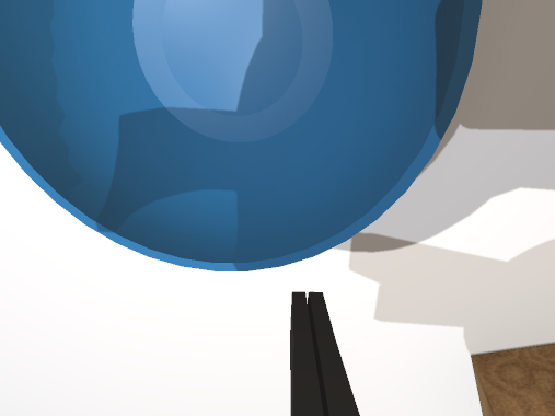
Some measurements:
Is the bowl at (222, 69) within 3 centimeters of the gripper's line of approach? (Y/N)
N
What is the remaining forward travel for the fingers to reach the bowl? Report lengths in centimetres.
4.3 centimeters more.
Does the ray from the fingers go within 3.8 centimeters of the surface at (512, 153)? (Y/N)
N
Is the surface at (262, 343) less than 5 centimeters from the gripper's fingertips? (Y/N)
N
